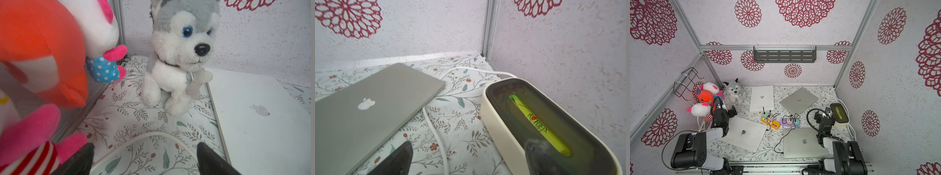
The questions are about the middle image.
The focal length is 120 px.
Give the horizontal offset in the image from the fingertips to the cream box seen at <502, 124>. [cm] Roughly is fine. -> right: 5
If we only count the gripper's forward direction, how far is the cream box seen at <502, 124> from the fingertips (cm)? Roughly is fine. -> 7
